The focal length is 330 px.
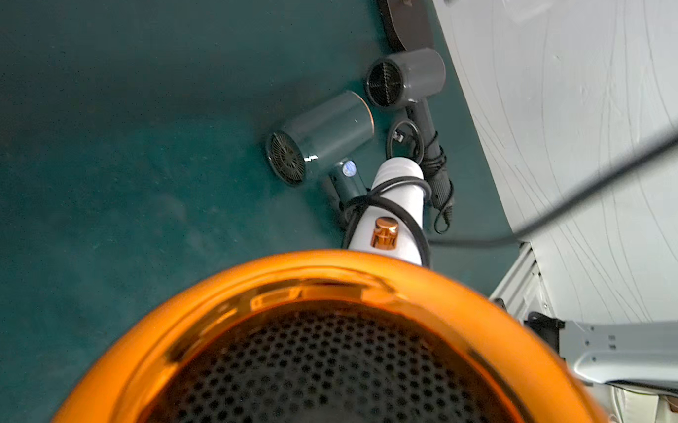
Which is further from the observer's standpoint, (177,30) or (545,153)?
(545,153)

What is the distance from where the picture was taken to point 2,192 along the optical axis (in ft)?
0.742

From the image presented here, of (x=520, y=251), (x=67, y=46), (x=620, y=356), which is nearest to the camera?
(x=67, y=46)

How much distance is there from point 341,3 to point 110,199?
1.352 feet

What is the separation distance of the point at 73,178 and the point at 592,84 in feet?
2.536

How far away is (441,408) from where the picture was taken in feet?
0.210

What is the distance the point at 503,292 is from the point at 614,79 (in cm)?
39.9

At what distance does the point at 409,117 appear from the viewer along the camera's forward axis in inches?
20.56

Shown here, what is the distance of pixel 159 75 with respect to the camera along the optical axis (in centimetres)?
30.8

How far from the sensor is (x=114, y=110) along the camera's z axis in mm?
279

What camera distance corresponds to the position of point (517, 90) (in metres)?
0.688

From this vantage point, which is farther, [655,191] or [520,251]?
[520,251]

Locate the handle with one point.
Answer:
(398, 171)

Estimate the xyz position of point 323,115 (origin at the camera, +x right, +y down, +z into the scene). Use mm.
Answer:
(-17, -96, 351)

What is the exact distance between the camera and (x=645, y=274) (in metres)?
0.652

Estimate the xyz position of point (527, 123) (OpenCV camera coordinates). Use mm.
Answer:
(385, -169, 696)

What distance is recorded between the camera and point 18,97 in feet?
0.785

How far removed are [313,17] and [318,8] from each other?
21 mm
